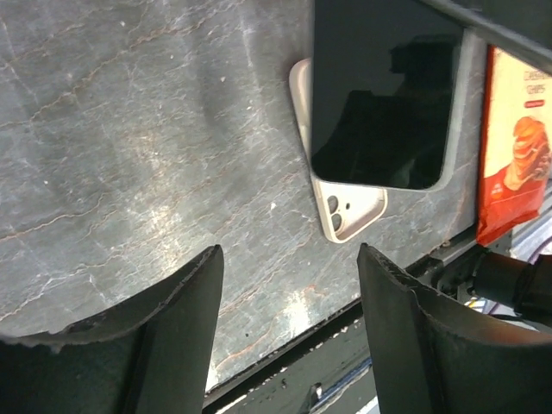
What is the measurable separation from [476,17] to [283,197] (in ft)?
0.580

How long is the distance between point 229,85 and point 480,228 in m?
0.390

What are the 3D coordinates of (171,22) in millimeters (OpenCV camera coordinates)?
(-60, -105, 215)

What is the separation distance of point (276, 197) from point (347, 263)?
0.110 meters

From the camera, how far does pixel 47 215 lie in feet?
0.654

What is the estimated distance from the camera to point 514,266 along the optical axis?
0.446 m

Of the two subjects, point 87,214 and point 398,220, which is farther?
point 398,220

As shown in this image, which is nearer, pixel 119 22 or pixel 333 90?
pixel 333 90

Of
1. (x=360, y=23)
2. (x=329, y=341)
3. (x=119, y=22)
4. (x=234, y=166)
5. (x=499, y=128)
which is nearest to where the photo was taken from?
(x=360, y=23)

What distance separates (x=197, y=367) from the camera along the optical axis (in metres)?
0.109

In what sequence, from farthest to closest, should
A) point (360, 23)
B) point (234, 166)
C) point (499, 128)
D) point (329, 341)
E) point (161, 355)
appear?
point (499, 128) → point (329, 341) → point (234, 166) → point (360, 23) → point (161, 355)

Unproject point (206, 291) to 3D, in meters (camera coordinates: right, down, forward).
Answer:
(-0.022, 0.026, 0.118)

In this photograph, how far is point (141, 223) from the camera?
0.749 feet

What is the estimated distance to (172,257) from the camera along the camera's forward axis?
245mm

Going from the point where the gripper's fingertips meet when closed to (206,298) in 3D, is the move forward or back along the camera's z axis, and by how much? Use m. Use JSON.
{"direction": "back", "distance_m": 0.031}

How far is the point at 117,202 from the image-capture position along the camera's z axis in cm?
21.8

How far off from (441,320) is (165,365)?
0.059 meters

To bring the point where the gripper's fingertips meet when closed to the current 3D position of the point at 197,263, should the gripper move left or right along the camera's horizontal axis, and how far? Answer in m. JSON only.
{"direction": "left", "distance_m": 0.031}

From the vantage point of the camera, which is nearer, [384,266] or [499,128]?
[384,266]

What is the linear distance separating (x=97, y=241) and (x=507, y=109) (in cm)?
46.5

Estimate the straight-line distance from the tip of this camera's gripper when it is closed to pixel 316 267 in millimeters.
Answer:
180

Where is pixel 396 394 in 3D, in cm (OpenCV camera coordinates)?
(3.1, 4.8, 9.4)

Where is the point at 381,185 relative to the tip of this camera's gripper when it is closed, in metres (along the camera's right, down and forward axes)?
(0.045, -0.030, 0.031)

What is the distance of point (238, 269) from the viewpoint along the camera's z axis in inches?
10.87

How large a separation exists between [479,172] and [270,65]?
33.7cm

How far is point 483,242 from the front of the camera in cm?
48.1

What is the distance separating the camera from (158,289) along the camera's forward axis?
99mm
